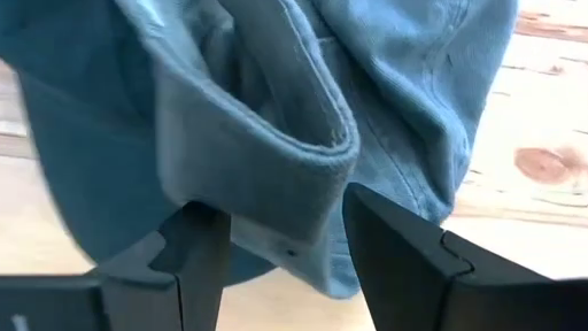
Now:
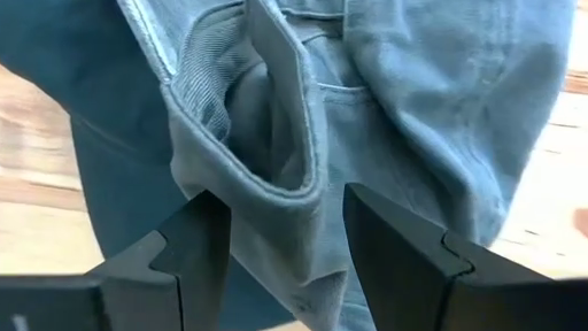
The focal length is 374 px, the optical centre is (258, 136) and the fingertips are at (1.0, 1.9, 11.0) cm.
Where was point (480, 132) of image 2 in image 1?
[444, 79]
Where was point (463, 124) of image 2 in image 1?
[428, 71]
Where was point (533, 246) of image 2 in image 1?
[476, 184]
